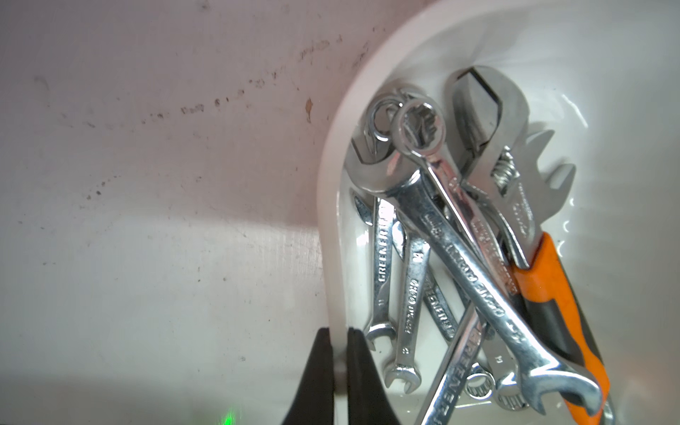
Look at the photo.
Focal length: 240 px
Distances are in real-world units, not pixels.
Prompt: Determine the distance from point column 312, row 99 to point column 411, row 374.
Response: It's about 6.7 inches.

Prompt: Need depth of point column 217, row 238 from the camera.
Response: The depth is 5.7 inches.

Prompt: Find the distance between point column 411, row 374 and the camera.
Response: 6.1 inches from the camera.

